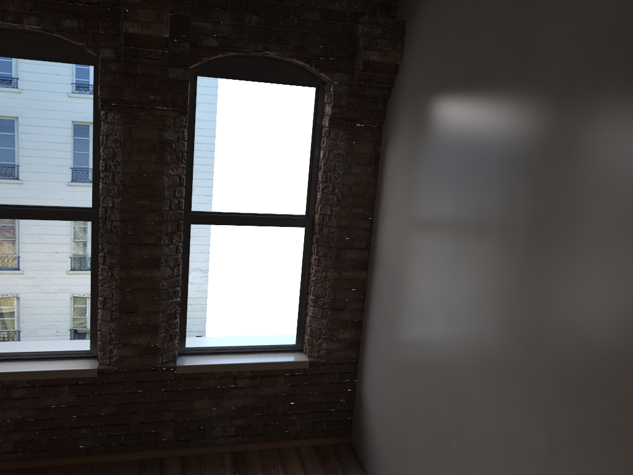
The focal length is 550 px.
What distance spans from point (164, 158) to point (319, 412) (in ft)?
7.26

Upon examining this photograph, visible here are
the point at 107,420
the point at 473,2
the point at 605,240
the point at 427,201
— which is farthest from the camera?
the point at 107,420

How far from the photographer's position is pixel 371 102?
12.3ft

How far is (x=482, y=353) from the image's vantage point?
8.37 ft

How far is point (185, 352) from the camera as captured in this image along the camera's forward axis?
3.97 meters

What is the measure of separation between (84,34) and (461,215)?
2401mm

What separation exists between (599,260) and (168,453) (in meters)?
3.25

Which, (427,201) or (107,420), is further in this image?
(107,420)

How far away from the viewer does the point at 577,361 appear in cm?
197

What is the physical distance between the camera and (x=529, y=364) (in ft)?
7.29

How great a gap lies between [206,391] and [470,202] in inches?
92.8

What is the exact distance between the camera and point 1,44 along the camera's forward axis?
331 cm

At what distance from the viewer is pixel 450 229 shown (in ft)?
9.44

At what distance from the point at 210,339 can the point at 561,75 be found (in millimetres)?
2957

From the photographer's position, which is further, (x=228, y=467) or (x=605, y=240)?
(x=228, y=467)

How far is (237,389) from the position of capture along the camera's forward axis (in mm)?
3955

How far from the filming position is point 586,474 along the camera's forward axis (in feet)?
6.25

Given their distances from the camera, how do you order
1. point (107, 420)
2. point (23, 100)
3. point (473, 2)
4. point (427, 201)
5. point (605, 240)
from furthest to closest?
point (107, 420) → point (23, 100) → point (427, 201) → point (473, 2) → point (605, 240)

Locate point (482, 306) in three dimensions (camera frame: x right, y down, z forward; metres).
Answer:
(0.78, 0.44, 2.57)

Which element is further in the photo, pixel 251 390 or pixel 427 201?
pixel 251 390

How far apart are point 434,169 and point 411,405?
1.40 metres

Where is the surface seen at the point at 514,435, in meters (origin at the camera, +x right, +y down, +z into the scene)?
(0.83, 0.94, 2.30)

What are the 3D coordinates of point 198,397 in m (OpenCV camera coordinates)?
(-0.84, 1.32, 3.89)
